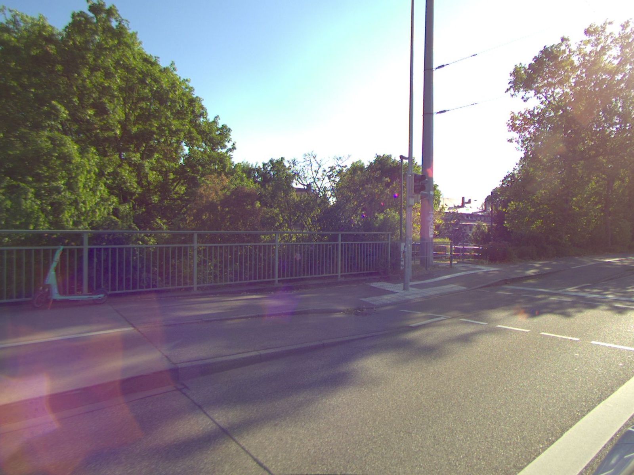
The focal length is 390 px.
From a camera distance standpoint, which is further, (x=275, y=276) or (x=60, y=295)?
(x=275, y=276)

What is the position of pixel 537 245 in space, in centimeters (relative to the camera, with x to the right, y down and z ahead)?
(1135, 37, 2000)

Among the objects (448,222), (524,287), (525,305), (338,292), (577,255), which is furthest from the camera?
(448,222)

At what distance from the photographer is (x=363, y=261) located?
12.0 m

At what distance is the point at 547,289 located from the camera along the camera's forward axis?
10656 millimetres

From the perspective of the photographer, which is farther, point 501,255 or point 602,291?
point 501,255

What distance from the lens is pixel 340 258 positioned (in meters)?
11.3

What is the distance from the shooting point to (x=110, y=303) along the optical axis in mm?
7255

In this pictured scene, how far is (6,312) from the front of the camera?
640 cm

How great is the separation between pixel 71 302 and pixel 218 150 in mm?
10184

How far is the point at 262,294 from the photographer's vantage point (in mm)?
9011

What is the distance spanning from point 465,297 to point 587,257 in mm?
15245

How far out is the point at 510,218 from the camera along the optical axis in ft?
80.4

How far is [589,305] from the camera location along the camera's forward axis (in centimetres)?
819

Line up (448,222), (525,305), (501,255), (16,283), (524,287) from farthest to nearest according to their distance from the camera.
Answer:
(448,222), (501,255), (524,287), (525,305), (16,283)

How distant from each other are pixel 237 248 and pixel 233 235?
1.30ft

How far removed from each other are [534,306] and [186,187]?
12265 mm

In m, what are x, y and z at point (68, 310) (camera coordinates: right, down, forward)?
(-4.16, 1.17, 6.69)

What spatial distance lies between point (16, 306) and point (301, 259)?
6.54 meters

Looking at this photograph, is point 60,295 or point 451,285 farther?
point 451,285

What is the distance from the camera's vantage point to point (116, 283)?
8.08m

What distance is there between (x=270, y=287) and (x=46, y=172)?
6.71 m

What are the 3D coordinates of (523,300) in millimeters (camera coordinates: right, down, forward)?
(4745, 1392, 8949)
